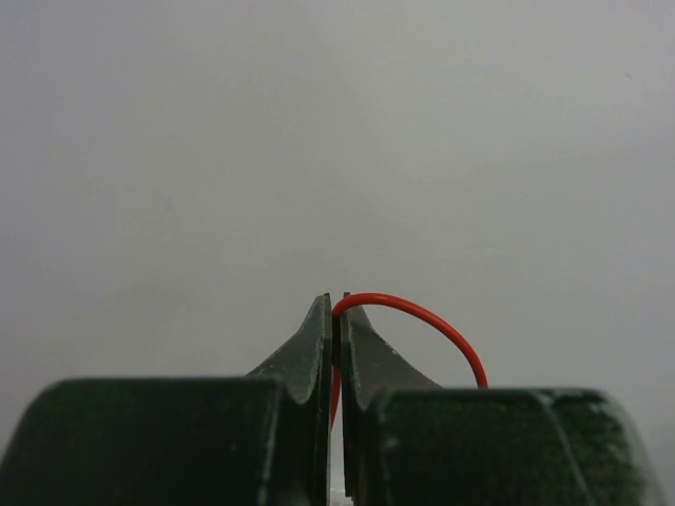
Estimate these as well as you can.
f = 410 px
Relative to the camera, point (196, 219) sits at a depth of 25.6 cm.
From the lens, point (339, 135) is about 24.0 cm away.
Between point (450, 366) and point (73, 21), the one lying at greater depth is point (450, 366).
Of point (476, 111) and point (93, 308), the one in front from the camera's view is point (476, 111).
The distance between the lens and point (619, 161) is 25.6 cm.
